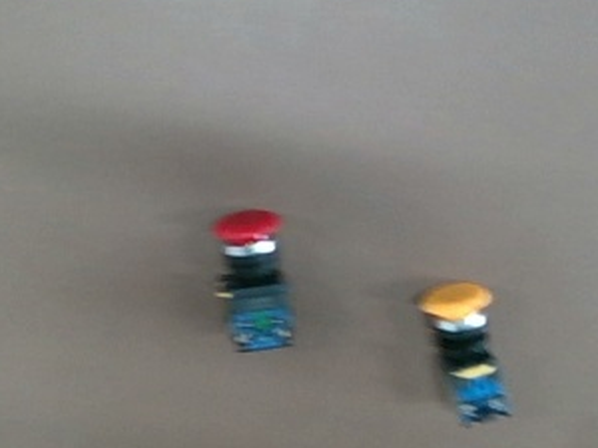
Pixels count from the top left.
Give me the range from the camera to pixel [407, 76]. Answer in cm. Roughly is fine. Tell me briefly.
Pixel [407, 76] is at a depth of 44 centimetres.

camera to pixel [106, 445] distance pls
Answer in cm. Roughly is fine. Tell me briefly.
Along the camera's viewing axis, pixel [106, 445] is 49 centimetres out.

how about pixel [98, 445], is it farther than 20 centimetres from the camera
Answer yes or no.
Yes.

